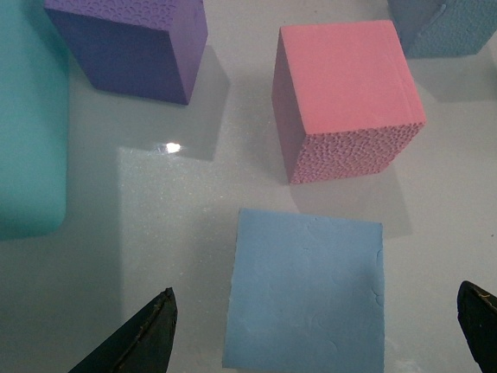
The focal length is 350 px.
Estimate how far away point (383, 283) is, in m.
0.131
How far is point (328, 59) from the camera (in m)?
0.161
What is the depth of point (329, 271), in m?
0.131
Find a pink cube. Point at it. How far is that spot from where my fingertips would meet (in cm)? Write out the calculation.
Where the fingertips would meet: at (306, 285), depth ≈ 10.2 cm
Pink cube: at (346, 96), depth ≈ 15.6 cm
Forward = object depth - fingertip depth = 15.6 - 10.2 = 5.4 cm
Right of the fingertips ≈ 2.3 cm
Down from the fingertips ≈ -7.4 cm
Total distance = √(forward² + right² + down²) = √(5.4² + 2.3² + (-7.4)²) = 9.4 cm
